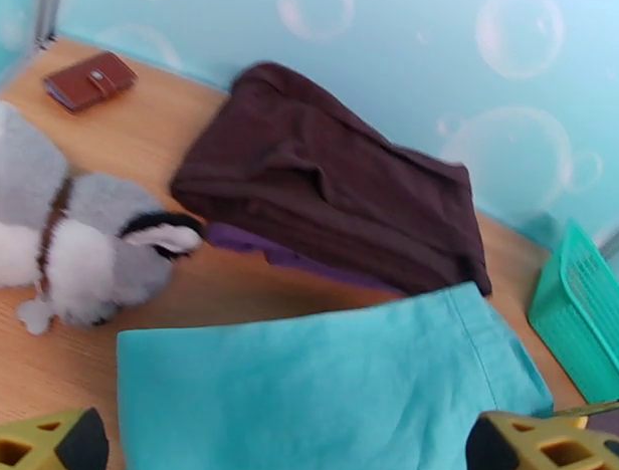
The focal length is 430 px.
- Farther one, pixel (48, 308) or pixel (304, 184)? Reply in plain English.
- From the camera's viewpoint, the farther of pixel (48, 308) and pixel (304, 184) is pixel (304, 184).
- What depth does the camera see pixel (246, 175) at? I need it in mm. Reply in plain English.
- In camera coordinates, pixel (246, 175) has a depth of 402mm.
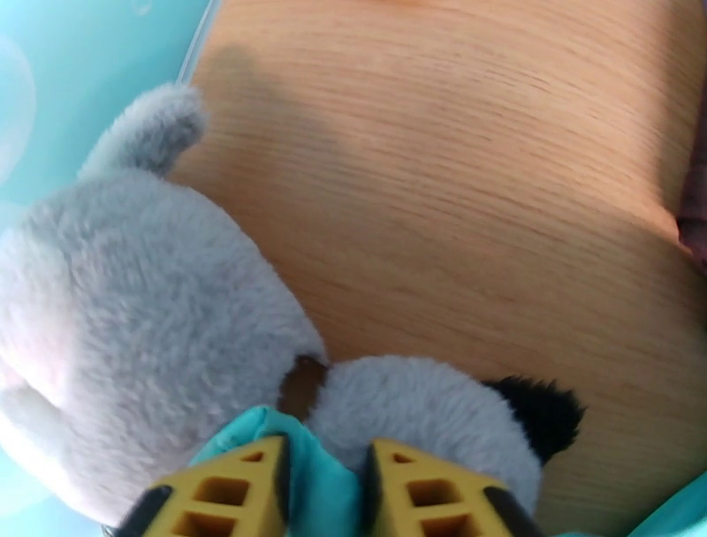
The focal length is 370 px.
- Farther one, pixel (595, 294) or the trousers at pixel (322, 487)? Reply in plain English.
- From the camera's viewpoint, the farther of pixel (595, 294) and the trousers at pixel (322, 487) is pixel (595, 294).
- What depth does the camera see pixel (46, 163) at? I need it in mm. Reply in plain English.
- In camera coordinates, pixel (46, 163) has a depth of 175mm.
